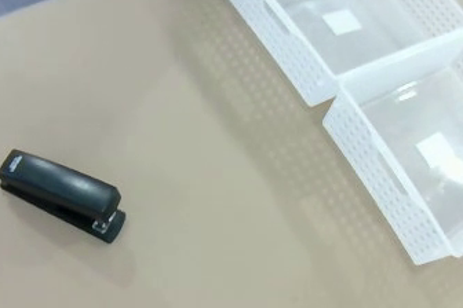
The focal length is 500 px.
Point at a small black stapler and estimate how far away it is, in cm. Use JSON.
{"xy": [86, 201], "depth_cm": 40.4}
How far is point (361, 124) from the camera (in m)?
0.473
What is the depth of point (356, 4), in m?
0.632
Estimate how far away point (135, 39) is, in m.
0.543
